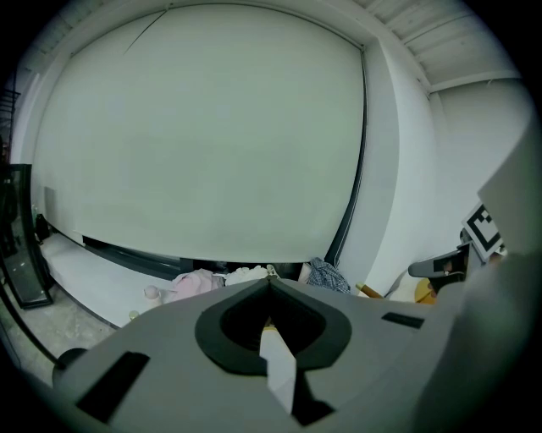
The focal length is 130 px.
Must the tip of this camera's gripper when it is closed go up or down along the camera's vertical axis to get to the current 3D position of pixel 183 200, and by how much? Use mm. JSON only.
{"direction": "up", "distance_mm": 127}

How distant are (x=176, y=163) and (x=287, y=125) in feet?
1.70

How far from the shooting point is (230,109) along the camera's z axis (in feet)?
1.45

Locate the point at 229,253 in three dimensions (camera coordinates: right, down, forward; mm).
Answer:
(-186, 175, 606)

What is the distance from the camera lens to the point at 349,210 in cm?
71.7

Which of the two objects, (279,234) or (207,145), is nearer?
(207,145)

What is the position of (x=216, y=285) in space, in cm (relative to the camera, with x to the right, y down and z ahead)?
(-26.8, 35.4, 59.7)

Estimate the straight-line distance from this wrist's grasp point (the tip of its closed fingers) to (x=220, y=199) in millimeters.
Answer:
485

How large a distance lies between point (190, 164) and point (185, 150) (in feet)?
0.20

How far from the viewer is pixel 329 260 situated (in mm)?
798

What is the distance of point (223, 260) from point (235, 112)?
0.70 metres

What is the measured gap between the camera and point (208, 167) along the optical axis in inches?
19.01

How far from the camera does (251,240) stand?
62.0cm

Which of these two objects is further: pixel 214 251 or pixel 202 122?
pixel 214 251

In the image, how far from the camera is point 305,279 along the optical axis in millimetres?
712

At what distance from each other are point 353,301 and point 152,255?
1064 millimetres

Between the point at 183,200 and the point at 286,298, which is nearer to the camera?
the point at 286,298

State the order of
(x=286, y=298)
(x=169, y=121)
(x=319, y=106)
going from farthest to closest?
(x=319, y=106), (x=169, y=121), (x=286, y=298)

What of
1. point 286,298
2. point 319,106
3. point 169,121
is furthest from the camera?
point 319,106

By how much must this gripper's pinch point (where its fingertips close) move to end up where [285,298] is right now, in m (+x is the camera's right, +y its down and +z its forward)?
(0.005, 0.004, -0.029)

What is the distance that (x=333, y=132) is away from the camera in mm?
576

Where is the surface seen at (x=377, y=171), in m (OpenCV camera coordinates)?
(0.609, -0.261, 0.558)

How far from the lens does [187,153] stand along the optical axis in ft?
1.46

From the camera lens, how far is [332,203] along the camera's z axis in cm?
69.2

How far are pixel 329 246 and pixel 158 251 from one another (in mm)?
989

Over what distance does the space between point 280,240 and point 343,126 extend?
2.471 ft

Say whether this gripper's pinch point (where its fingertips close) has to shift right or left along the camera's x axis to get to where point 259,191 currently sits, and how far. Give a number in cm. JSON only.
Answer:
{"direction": "left", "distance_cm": 4.4}
